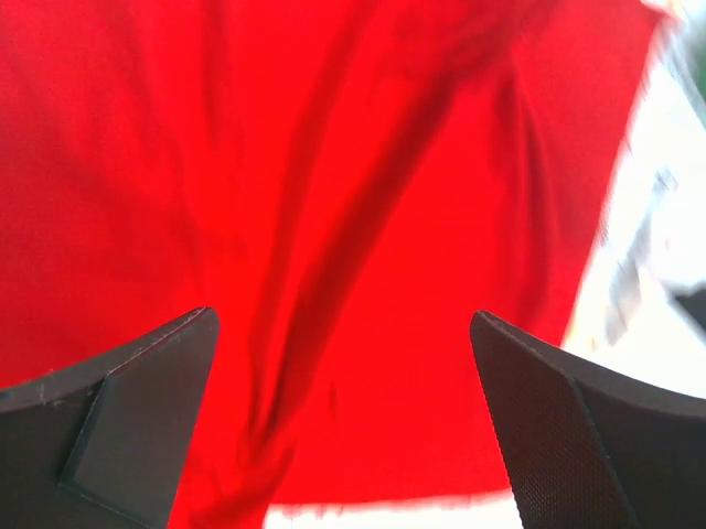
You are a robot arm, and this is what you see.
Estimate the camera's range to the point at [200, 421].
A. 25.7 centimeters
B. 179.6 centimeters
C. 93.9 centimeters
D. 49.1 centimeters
A
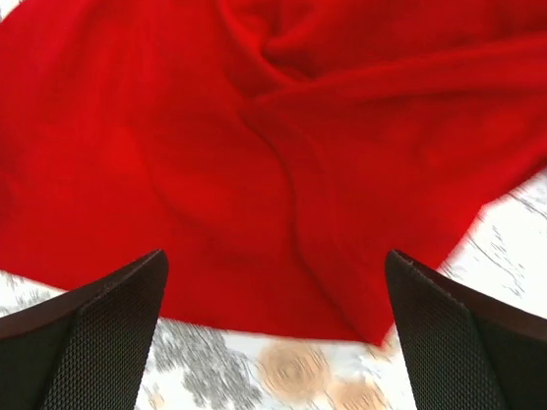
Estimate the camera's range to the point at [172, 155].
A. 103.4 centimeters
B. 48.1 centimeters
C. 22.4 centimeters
C
